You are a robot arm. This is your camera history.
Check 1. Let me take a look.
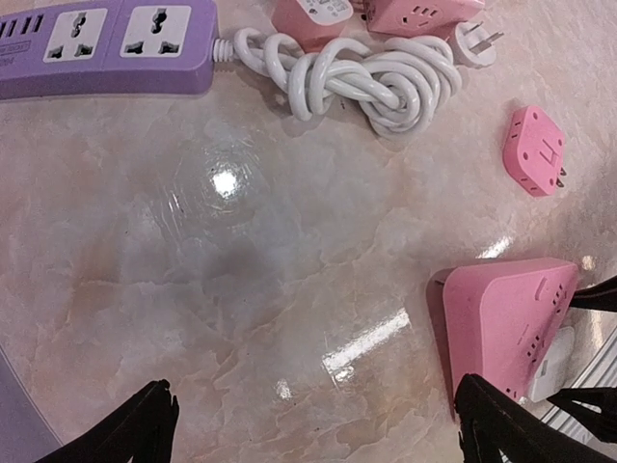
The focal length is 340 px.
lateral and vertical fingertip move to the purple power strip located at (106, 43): left 107 millimetres, up 115 millimetres
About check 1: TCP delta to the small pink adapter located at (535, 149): right 172 millimetres, up 49 millimetres, forward 158 millimetres
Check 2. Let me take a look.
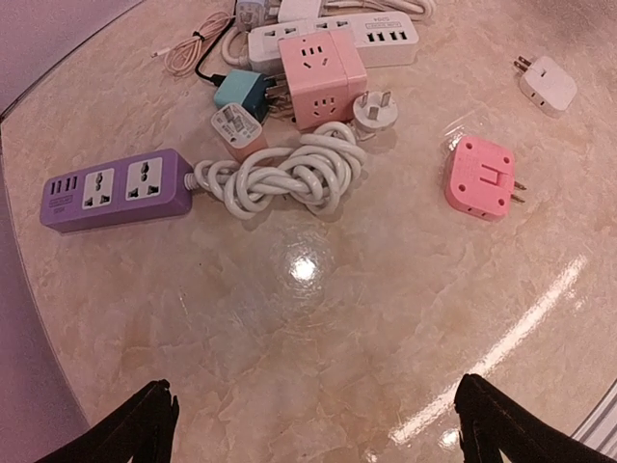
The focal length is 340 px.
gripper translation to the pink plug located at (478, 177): right 135 millimetres, up 17 millimetres, forward 179 millimetres
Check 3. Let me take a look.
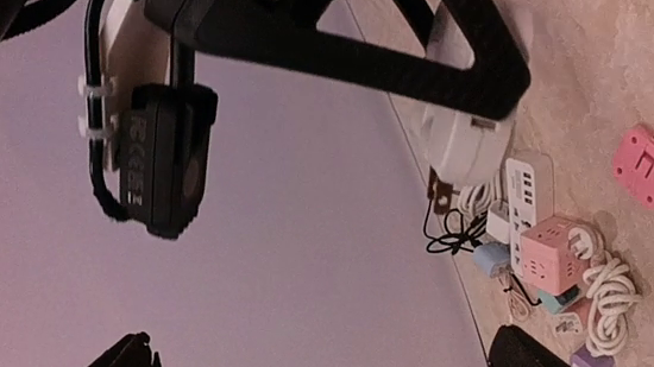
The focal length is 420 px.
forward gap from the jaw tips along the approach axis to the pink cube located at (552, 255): 220 millimetres
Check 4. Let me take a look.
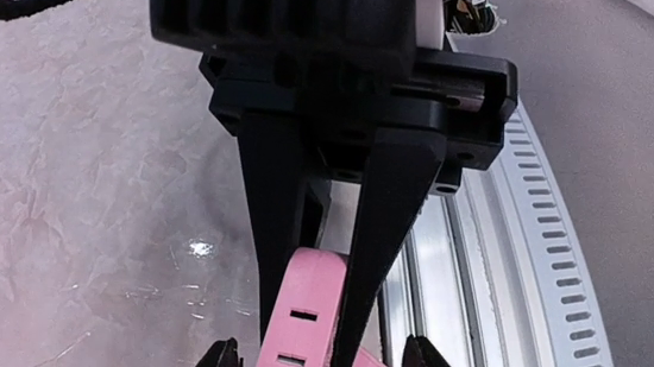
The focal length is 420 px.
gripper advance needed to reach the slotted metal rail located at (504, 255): 105 millimetres
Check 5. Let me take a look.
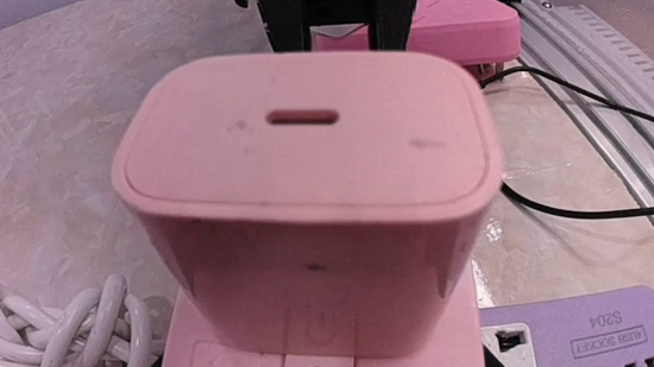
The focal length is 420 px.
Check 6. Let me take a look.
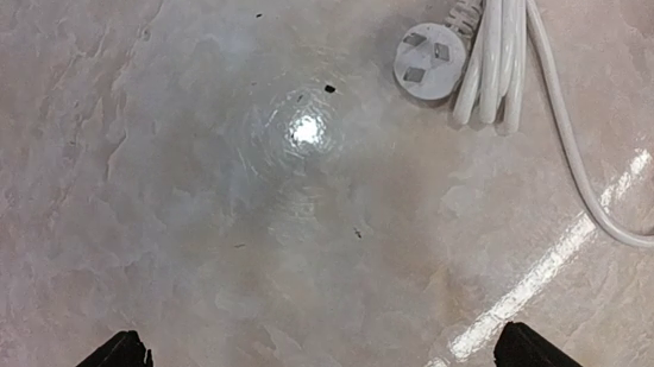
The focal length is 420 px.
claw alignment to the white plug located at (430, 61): right 51 millimetres, up 43 millimetres
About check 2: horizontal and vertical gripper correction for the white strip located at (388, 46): right 71 millimetres, up 118 millimetres
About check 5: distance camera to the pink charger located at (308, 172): 43 millimetres
